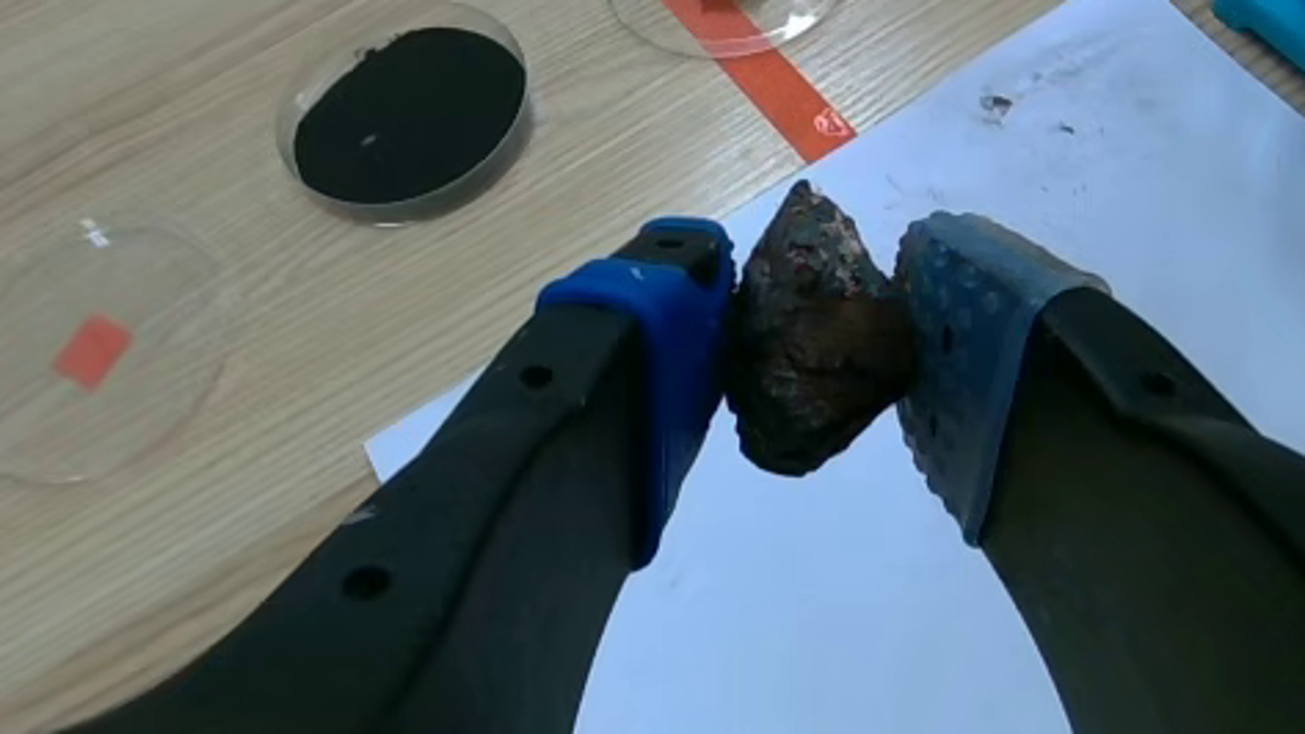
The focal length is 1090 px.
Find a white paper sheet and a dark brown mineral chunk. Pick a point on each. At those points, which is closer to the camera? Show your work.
White paper sheet: at (826, 702), depth ≈ 26.9 cm
Dark brown mineral chunk: at (820, 318), depth ≈ 14.1 cm
Compare the depths: 14.1 < 26.9
Closer to the camera: dark brown mineral chunk
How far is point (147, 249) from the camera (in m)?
0.360
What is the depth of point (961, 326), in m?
0.131
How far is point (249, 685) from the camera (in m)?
0.069
